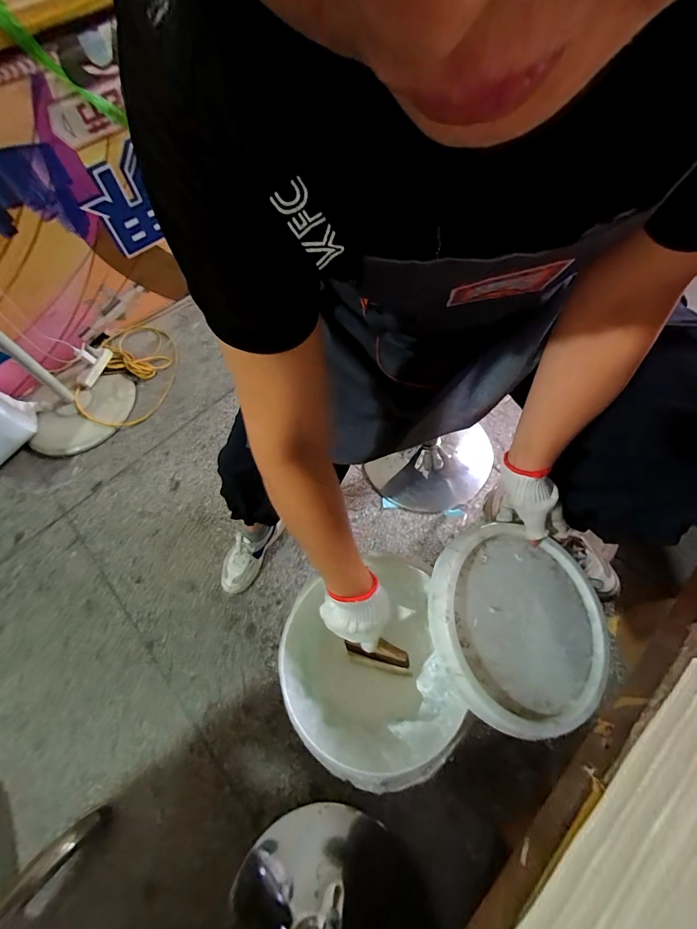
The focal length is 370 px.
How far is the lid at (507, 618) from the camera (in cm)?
46.8
